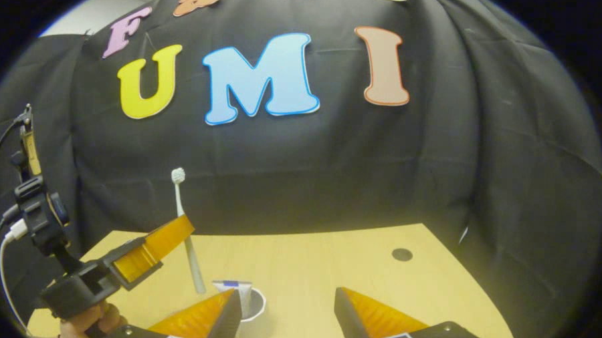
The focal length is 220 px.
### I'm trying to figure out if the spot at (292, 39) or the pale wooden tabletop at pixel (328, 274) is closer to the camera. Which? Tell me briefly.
The pale wooden tabletop at pixel (328, 274) is closer.

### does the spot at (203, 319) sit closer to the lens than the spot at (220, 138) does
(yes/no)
Yes.

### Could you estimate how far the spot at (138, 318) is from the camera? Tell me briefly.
Depth: 224 millimeters.

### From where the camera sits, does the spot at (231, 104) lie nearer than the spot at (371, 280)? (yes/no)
No.

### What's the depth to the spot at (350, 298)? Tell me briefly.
It's 111 millimeters away.

